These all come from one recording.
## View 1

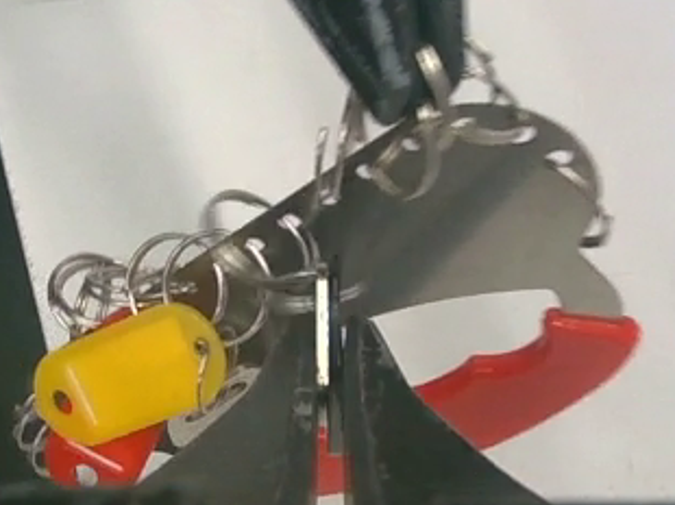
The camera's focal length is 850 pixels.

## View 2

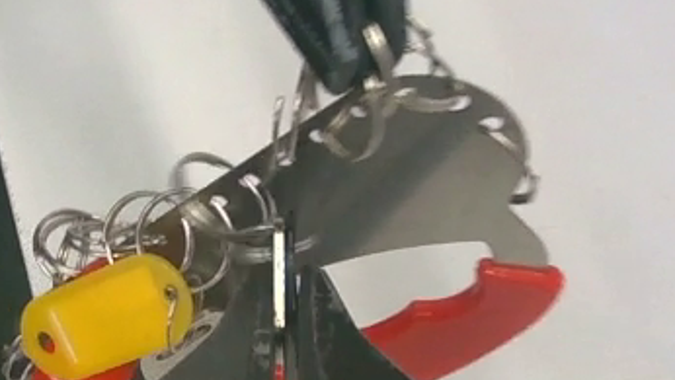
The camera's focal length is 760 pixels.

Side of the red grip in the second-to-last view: right.
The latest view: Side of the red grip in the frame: right.
